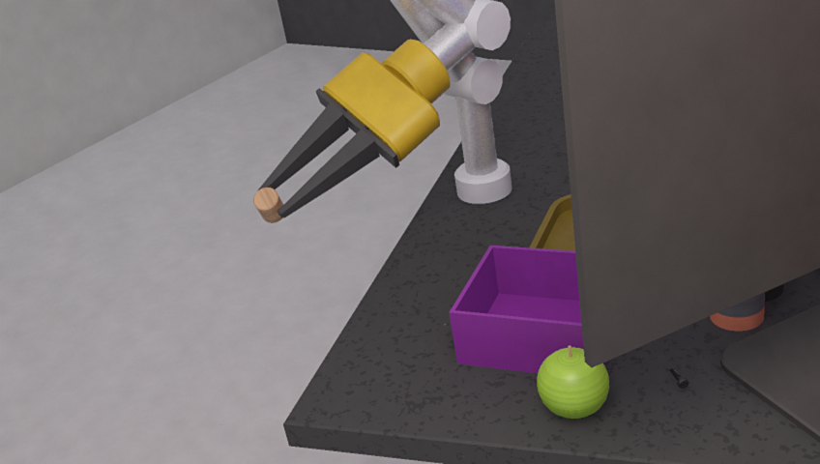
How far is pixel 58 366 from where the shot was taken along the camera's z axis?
8.854 ft

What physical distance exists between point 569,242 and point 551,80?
1.656 feet

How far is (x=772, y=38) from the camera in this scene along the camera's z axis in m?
0.61

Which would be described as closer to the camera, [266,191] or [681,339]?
[681,339]

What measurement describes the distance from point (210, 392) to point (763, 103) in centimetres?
205.6

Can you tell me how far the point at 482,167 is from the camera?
3.804 ft

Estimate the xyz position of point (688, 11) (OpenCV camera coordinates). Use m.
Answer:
(0.168, -0.133, 0.577)

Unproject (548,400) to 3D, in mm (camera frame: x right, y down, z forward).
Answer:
(115, 140, 795)

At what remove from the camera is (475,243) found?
1.09m

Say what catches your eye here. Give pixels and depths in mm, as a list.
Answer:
- bin [518, 295]: 982 mm

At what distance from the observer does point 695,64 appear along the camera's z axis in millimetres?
596

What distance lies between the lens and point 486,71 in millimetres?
1100

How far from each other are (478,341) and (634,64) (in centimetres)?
37.2

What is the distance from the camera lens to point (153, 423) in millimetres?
2404

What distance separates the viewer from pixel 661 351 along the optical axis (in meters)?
0.87

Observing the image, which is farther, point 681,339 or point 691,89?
point 681,339

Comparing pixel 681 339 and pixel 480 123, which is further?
pixel 480 123

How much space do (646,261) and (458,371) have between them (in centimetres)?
29.5
